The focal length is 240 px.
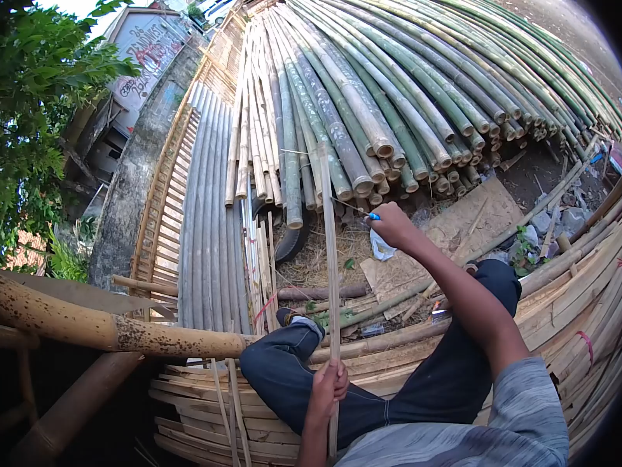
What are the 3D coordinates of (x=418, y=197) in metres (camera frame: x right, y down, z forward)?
(0.705, -0.230, 1.440)

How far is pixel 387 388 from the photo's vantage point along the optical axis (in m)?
0.52

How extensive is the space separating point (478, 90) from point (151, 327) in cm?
166.6

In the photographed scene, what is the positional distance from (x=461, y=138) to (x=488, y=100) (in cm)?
29.0

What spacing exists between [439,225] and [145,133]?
19.899 ft

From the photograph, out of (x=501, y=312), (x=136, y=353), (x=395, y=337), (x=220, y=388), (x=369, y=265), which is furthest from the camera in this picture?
(x=369, y=265)

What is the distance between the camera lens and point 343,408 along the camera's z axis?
43.0 cm

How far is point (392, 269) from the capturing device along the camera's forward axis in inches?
55.10

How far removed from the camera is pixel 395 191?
147.5cm

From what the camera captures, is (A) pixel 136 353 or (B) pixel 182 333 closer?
(A) pixel 136 353

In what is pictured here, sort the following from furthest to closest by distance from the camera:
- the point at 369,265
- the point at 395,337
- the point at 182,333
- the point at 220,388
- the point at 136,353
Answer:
the point at 369,265 > the point at 220,388 > the point at 395,337 > the point at 182,333 > the point at 136,353

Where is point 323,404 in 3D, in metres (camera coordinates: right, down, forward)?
(0.030, 0.301, 0.342)

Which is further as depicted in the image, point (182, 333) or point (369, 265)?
point (369, 265)

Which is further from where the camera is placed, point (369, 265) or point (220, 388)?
point (369, 265)

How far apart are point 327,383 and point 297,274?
131.6 cm

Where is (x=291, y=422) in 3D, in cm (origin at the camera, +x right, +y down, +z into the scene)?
(-3.5, 46.8, 45.1)

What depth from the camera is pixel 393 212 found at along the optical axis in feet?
1.42

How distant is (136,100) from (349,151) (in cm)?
638.8

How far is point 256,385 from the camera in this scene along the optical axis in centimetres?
47.4

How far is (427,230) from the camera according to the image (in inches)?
57.25

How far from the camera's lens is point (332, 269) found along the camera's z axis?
0.41m

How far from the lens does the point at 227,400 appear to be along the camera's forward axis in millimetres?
692

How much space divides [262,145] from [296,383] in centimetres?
178.6
